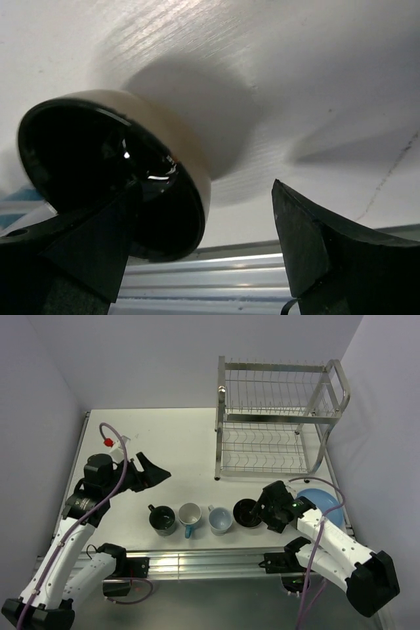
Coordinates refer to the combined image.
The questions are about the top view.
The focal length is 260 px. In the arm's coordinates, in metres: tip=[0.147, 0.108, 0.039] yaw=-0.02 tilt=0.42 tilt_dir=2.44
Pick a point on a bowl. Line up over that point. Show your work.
Bowl: pixel (118, 164)
Where the gripper would land: (224, 155)
Gap right in the picture ≈ -0.075 m
Gap up in the picture ≈ -0.012 m
Picture right, in the arm's axes = (cos(yaw), sin(yaw)) = (cos(-0.02), sin(-0.02)) = (1.000, -0.020)
Picture up, in the arm's axes = (-sin(yaw), cos(yaw)) = (0.020, 1.000)
Move = gap right × picture right + gap up × picture up = -0.075 × (1.000, -0.020) + (-0.012) × (0.020, 1.000) = (-0.075, -0.011) m
Target = tip + move = (0.147, 0.108) + (-0.075, -0.011) = (0.072, 0.097) m
Length of the move = √((-0.075)² + (-0.011)²) = 0.076 m
Lined up to begin with (within 0.02 m)? 0.076 ≥ 0.02, so no
